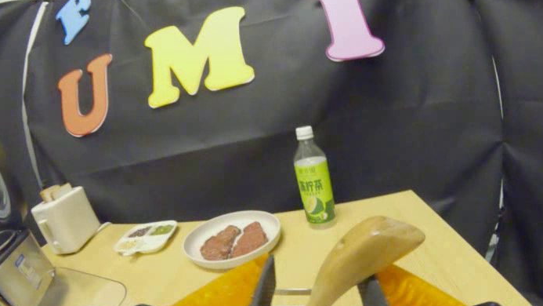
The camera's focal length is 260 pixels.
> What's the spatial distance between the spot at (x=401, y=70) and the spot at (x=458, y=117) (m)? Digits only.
0.230
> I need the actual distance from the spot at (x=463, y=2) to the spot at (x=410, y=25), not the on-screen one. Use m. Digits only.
0.241
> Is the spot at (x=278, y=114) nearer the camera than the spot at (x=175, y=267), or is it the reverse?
spot at (x=175, y=267)
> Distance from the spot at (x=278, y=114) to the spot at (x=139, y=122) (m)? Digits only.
0.434
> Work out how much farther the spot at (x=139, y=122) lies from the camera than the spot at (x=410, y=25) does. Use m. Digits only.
0.160
